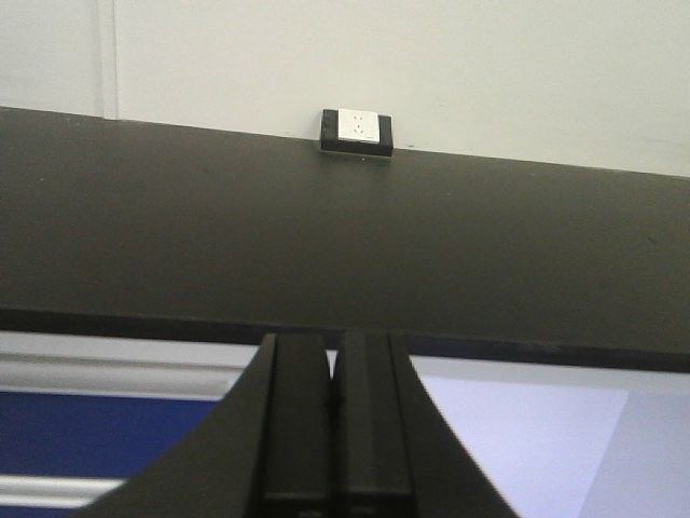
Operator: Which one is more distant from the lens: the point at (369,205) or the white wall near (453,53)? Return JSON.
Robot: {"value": "white wall near (453,53)"}
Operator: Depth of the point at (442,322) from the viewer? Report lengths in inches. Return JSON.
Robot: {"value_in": 20.1}
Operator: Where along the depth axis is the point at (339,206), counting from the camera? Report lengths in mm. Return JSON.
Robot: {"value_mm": 771}
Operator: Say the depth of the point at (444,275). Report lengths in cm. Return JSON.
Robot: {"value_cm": 60.0}
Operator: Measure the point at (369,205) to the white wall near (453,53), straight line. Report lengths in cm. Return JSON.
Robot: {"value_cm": 49.4}
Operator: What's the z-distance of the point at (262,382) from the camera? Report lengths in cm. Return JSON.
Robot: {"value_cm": 10.1}
